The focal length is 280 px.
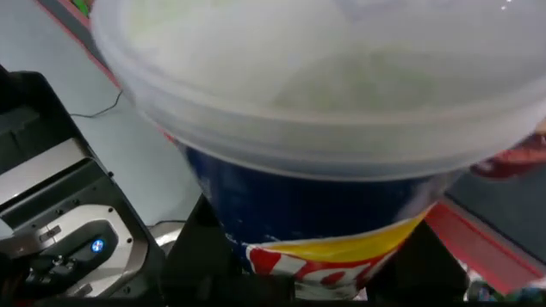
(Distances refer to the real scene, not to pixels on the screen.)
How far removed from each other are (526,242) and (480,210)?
0.037 metres

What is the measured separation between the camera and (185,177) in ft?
4.163

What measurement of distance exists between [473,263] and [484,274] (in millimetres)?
12

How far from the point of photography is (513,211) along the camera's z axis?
230mm

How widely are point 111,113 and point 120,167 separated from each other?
31.2 centimetres

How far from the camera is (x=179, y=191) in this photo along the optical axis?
1.245 metres

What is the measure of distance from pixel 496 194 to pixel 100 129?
158.7 cm

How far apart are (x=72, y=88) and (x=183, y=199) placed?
0.913 meters

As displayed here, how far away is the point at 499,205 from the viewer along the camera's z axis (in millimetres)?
232

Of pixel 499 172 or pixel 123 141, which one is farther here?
pixel 123 141

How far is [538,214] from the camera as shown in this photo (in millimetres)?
229

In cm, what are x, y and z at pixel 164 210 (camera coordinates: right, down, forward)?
(-47.6, 24.9, 122.3)

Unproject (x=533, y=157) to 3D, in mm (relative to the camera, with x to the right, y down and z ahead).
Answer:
(187, 3, 202)

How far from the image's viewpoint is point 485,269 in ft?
0.791

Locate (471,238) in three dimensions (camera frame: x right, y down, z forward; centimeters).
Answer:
(16.8, 7.2, 23.8)

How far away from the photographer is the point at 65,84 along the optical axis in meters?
1.504

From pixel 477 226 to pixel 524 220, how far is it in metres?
0.036

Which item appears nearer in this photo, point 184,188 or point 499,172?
point 499,172

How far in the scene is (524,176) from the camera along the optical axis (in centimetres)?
24.4

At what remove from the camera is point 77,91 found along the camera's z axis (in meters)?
1.480
